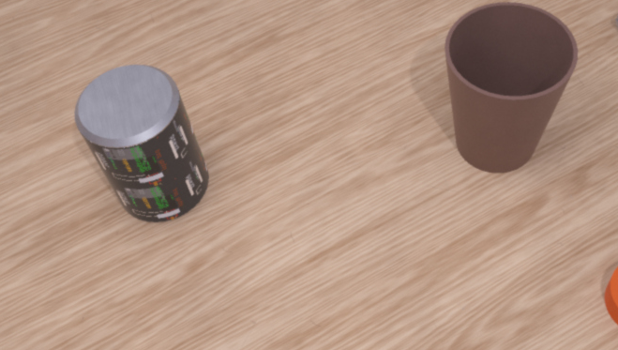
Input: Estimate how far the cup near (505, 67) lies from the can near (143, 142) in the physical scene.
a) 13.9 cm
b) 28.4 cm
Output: b) 28.4 cm
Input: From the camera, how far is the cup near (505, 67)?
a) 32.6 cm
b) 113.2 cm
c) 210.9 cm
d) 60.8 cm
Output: d) 60.8 cm
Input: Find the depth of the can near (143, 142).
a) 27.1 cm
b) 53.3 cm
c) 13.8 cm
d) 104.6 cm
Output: b) 53.3 cm
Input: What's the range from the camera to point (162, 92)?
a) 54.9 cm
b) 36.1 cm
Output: a) 54.9 cm
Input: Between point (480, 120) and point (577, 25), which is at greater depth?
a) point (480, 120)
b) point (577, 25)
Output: b) point (577, 25)
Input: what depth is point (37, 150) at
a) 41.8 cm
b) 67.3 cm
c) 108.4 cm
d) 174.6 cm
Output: b) 67.3 cm
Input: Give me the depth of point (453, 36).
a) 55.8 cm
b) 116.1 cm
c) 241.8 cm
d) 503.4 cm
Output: a) 55.8 cm
